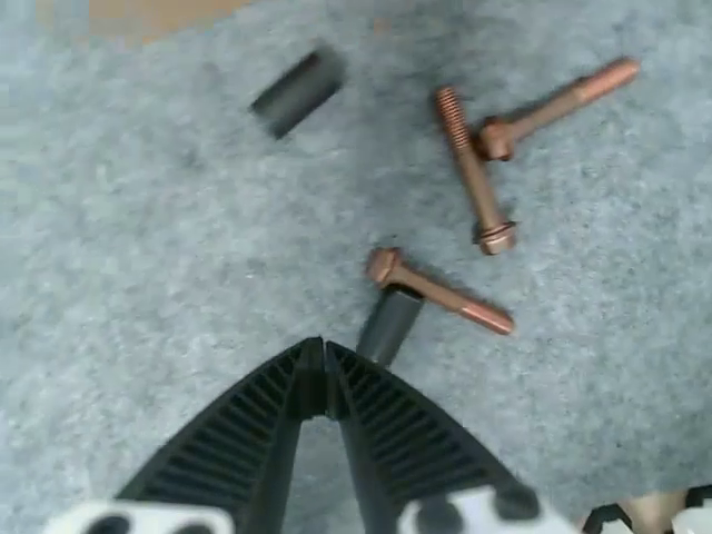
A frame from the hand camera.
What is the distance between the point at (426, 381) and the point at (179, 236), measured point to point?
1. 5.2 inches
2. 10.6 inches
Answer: 1.
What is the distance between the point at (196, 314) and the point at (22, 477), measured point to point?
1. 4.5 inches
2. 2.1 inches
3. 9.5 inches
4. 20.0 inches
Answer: 1.
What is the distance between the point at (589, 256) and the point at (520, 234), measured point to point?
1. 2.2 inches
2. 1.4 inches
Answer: 2.
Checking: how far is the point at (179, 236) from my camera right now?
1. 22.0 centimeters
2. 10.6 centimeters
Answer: 1.
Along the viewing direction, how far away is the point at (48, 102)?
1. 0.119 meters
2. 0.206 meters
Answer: 2.
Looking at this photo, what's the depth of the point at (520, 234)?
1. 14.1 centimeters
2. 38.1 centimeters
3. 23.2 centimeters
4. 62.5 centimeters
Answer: 3.
